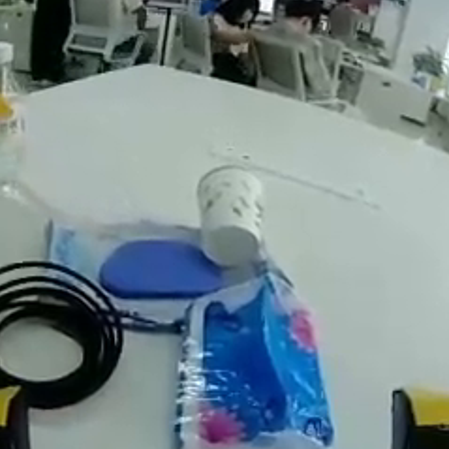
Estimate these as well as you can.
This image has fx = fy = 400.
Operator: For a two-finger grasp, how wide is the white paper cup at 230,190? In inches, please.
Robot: 2.2 inches
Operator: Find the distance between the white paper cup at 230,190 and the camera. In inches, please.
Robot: 14.8 inches
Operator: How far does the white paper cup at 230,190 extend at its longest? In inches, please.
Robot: 3.8 inches
